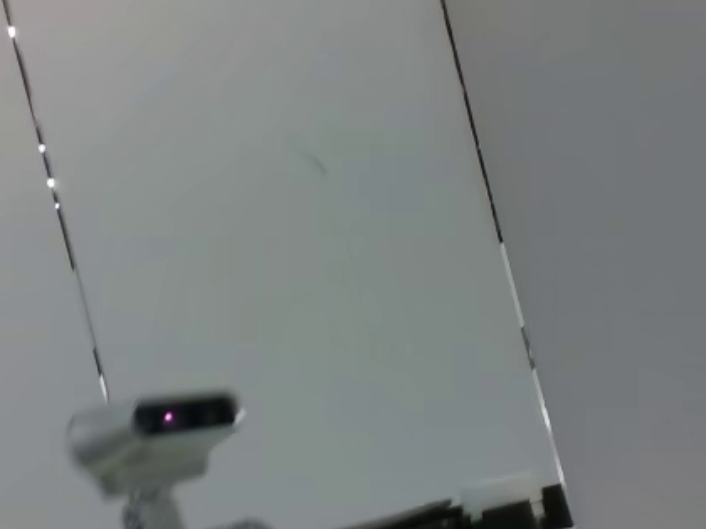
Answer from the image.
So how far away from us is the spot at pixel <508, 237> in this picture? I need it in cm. Roughly 103.8 centimeters.
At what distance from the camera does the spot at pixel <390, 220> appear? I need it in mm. About 1014 millimeters from the camera.
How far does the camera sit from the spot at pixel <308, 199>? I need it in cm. About 98.8 centimeters.
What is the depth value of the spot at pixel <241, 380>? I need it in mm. Approximately 933 millimeters.
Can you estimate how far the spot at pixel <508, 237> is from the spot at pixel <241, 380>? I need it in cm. Around 31.1 centimeters.
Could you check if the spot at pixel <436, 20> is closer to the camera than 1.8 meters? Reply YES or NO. YES
